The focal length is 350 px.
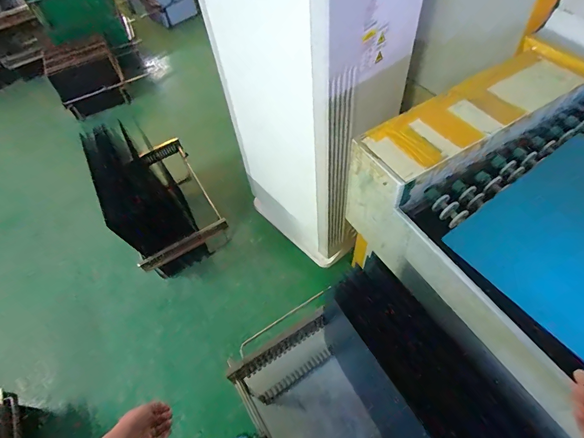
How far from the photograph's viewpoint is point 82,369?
5.275 ft

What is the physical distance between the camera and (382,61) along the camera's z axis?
3.236 feet

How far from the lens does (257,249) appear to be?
6.278ft

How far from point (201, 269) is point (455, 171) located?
4.643 ft

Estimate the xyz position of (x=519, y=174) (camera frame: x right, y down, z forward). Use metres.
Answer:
(0.455, -0.088, 0.694)

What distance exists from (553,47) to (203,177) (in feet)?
5.906

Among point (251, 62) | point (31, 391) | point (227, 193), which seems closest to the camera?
point (251, 62)

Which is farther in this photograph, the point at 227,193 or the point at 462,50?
the point at 227,193

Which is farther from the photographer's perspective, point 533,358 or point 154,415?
point 154,415

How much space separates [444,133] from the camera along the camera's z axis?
2.171 feet

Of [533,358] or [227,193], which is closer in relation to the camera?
[533,358]

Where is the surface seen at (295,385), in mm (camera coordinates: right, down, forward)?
(10, 462, 961)

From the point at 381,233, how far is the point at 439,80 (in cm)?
58.5

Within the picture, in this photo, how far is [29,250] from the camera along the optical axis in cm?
206.1

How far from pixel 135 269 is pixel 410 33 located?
5.660 ft

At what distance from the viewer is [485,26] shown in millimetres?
902

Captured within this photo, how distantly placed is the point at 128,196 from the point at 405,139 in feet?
5.334

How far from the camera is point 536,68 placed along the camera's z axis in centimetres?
73.5

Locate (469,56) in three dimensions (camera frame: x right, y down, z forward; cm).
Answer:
(48.8, -44.6, 95.2)

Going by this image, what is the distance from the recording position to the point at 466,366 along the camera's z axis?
2.324 ft

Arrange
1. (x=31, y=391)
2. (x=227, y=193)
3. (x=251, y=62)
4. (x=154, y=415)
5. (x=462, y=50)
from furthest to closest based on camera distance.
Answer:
(x=227, y=193), (x=31, y=391), (x=251, y=62), (x=462, y=50), (x=154, y=415)

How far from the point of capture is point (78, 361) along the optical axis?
1627 mm

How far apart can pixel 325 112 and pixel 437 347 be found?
665mm
